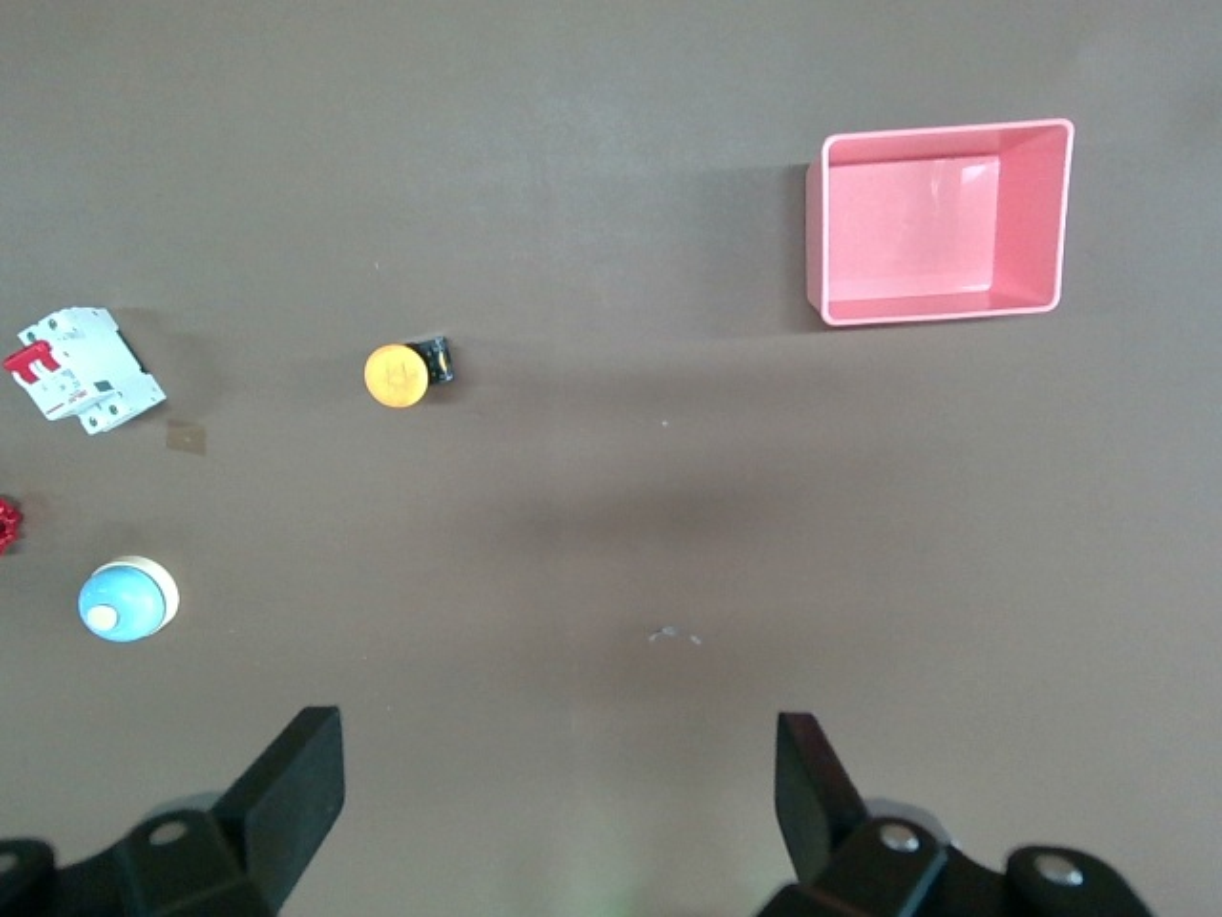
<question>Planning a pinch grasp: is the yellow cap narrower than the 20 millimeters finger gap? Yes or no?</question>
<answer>No.</answer>
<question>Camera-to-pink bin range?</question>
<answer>499 millimeters.</answer>
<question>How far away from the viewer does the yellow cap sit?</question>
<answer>454 millimeters.</answer>
